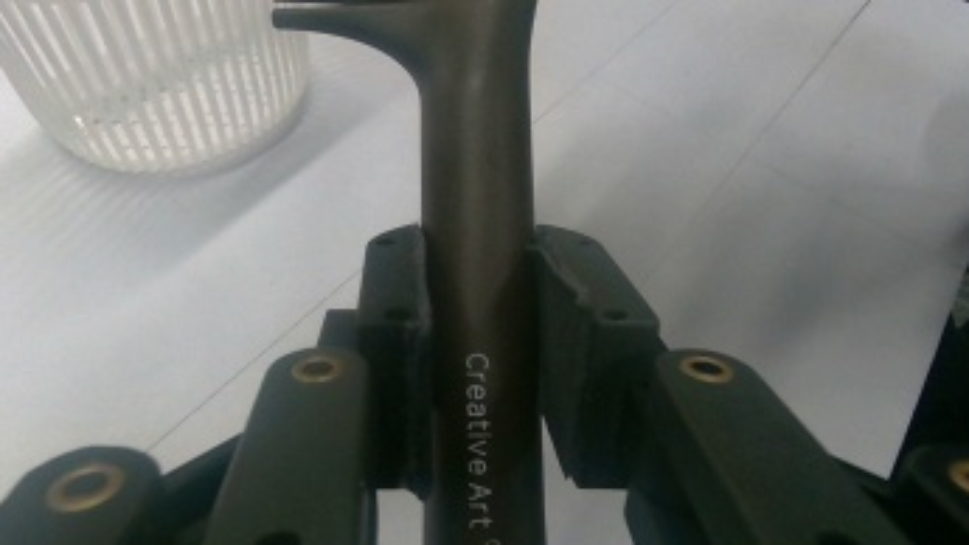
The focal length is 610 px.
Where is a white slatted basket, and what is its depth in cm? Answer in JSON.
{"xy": [164, 82], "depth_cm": 22.5}
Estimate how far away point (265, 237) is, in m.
0.25
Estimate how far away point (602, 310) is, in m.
0.08
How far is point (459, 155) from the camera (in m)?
0.09
